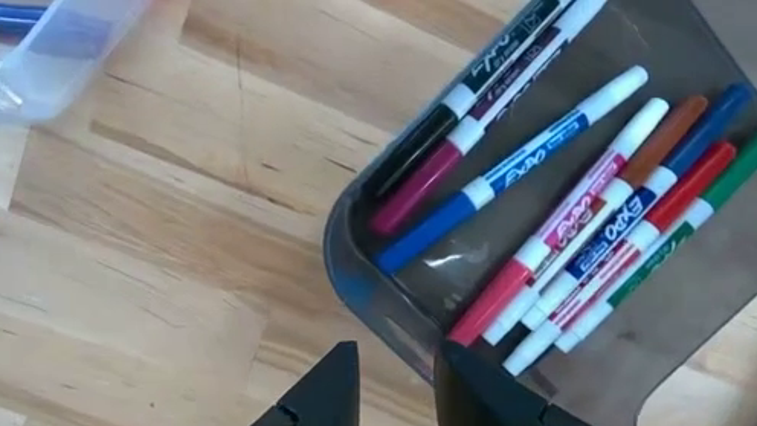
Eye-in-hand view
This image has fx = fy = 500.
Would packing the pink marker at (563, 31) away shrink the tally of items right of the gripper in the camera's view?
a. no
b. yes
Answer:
b.
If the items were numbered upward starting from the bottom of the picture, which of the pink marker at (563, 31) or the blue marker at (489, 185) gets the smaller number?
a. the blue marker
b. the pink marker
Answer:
a.
